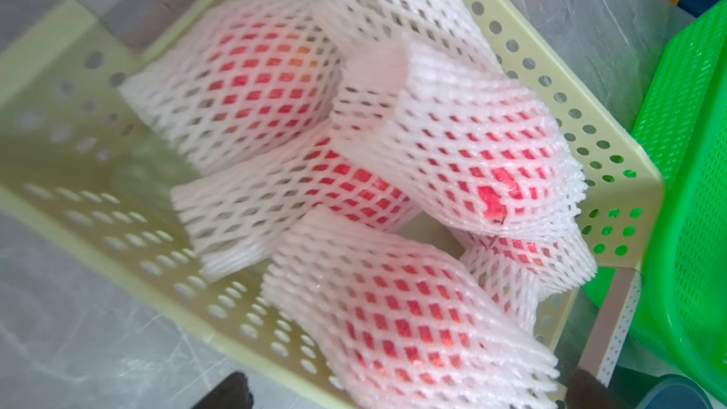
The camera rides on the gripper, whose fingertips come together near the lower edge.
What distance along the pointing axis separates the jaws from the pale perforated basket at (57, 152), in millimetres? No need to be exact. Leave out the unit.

71

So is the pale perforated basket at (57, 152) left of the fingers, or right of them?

left

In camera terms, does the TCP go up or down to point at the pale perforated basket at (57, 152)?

up

